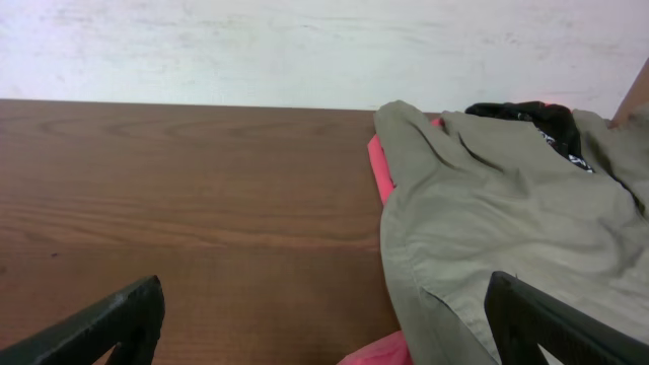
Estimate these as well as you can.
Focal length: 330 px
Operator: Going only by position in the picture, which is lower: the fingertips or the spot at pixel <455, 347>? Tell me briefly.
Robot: In the picture, the spot at pixel <455, 347> appears lower than the fingertips.
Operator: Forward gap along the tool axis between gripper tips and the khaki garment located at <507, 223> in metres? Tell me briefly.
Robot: About 0.211 meters.
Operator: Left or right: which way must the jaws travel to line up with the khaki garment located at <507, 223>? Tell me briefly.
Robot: Pretty sure it's right.
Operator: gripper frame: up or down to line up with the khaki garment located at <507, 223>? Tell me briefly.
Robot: Shift down.
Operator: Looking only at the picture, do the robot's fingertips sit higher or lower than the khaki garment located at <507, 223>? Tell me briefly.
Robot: In the picture, the robot's fingertips appear lower than the khaki garment located at <507, 223>.
